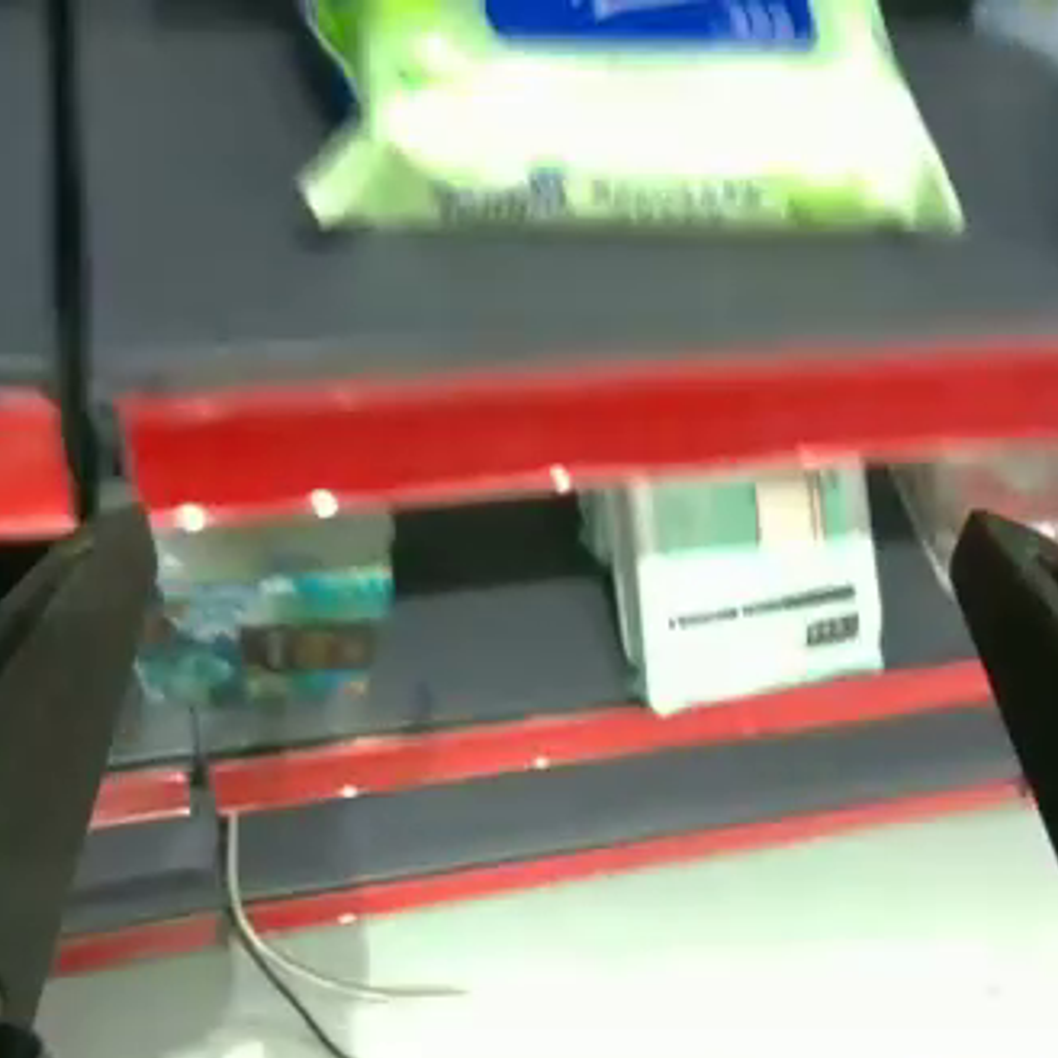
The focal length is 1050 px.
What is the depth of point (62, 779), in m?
0.101
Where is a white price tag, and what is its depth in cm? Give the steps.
Pixel: (747, 580)
Endpoints: (615, 603), (875, 560)
Size in pixels = sqrt((875 - 615)^2 + (603 - 560)^2) = 264 px
Actual size: about 18.8 cm
Distance from the camera = focal length * actual size / size in pixels = 1050 * 18.8 / 264 = 74.8 cm
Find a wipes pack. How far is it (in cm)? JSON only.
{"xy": [619, 114], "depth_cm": 29.1}
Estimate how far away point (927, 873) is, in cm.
131.1
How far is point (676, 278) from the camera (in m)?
0.322
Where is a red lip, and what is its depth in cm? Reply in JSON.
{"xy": [731, 419], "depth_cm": 33.0}
